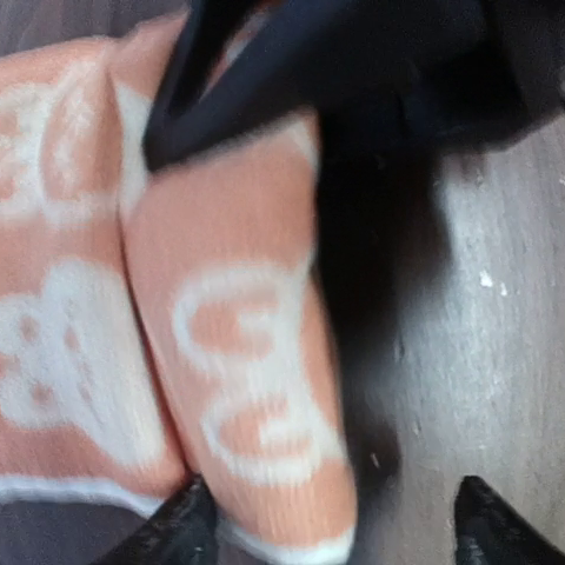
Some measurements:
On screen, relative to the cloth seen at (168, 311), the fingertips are lower.
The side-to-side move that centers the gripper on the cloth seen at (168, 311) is 0.031 metres left.
